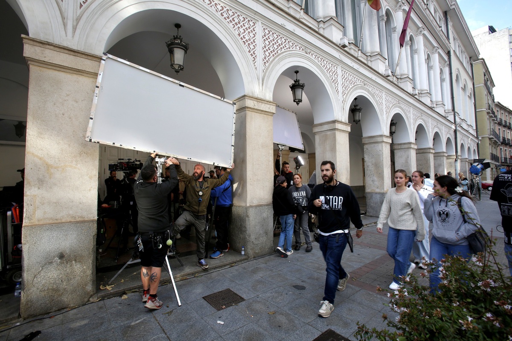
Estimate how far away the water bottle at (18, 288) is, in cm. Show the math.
Endpoints: (18, 282), (17, 297)
Real size ~ 18.8 cm
Size in pixels = sqrt((18 - 17)**2 + (297 - 282)**2) = 15 px
Focal length ~ 240 px
Distance = focal length * real size / size in pixels = 240 * 18.8 / 15 = 300.8 cm
